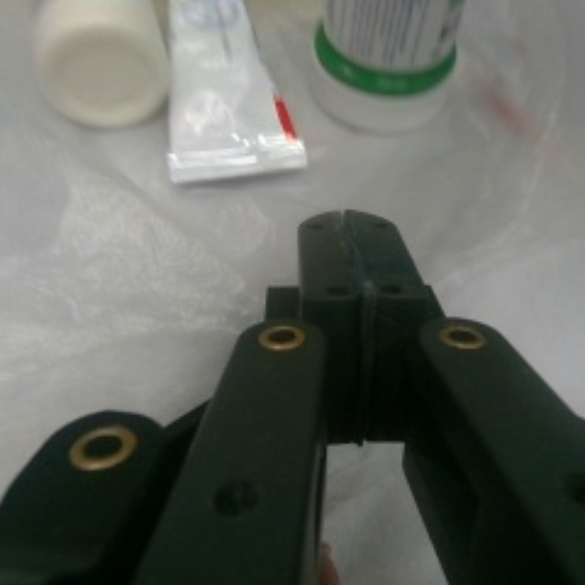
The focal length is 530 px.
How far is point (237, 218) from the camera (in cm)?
12.9
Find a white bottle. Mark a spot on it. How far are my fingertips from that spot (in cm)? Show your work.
Where the fingertips would meet: pixel (338, 270), depth ≈ 10.8 cm
White bottle: pixel (101, 62), depth ≈ 13.0 cm
Forward = object depth - fingertip depth = 13.0 - 10.8 = 2.2 cm
Right of the fingertips ≈ -5.8 cm
Down from the fingertips ≈ -5.3 cm
Total distance = sqrt(forward^2 + right^2 + down^2) = sqrt(2.2^2 + (-5.8)^2 + (-5.3)^2) = 8.2 cm
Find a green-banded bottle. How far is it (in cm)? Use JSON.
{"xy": [388, 57], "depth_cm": 13.3}
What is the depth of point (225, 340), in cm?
11.2
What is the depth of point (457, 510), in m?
0.051
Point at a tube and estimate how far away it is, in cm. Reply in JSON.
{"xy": [225, 98], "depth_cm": 14.3}
